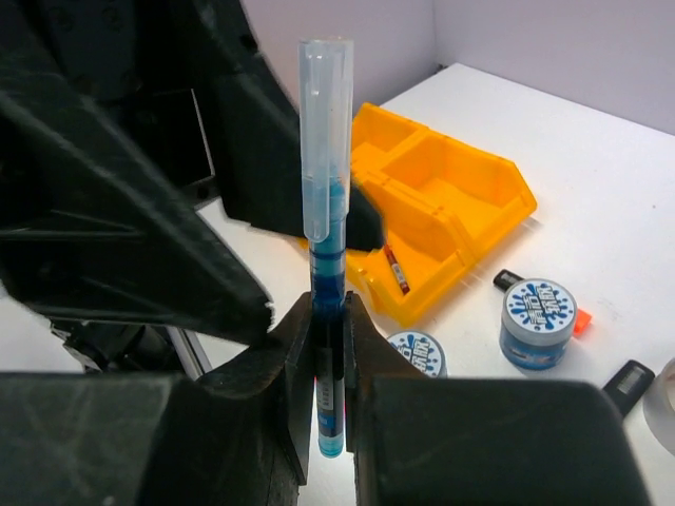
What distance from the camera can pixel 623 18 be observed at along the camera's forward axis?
0.545 m

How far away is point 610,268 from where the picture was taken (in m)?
0.466

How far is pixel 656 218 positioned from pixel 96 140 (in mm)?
590

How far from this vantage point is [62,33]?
0.376ft

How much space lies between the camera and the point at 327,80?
8.2cm

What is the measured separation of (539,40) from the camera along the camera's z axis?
2.176ft

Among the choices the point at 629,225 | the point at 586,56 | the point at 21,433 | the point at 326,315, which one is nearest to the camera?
the point at 21,433

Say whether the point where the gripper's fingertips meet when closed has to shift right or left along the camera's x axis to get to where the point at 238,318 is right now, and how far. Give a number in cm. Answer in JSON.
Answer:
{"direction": "left", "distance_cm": 1.8}

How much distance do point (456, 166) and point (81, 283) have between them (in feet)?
1.726

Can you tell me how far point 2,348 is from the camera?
0.585 meters

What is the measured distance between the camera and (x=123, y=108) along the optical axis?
0.134 meters

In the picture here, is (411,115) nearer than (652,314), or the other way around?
(652,314)

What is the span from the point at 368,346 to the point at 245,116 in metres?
0.085

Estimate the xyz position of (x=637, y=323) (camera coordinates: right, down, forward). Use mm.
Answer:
(297, 75, 418)

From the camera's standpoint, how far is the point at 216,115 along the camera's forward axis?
142 millimetres

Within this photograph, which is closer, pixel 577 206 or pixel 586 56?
pixel 577 206

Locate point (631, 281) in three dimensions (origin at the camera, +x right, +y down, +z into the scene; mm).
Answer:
(312, 35, 450)

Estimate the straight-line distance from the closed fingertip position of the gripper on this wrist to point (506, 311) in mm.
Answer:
284

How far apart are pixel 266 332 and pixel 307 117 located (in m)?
0.049

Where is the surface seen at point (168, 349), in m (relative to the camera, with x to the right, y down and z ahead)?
(-0.217, 0.121, 0.501)

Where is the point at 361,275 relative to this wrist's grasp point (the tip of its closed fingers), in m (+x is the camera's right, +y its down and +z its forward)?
(0.021, 0.008, 0.295)

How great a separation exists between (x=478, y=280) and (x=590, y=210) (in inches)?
7.12

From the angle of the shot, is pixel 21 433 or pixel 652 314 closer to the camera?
pixel 21 433

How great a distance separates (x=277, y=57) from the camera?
693 millimetres

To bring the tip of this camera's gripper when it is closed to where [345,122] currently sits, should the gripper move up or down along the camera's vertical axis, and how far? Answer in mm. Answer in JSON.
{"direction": "up", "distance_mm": 47}

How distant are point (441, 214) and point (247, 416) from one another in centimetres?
44.3

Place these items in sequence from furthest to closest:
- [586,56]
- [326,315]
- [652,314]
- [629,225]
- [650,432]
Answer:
1. [586,56]
2. [629,225]
3. [652,314]
4. [650,432]
5. [326,315]
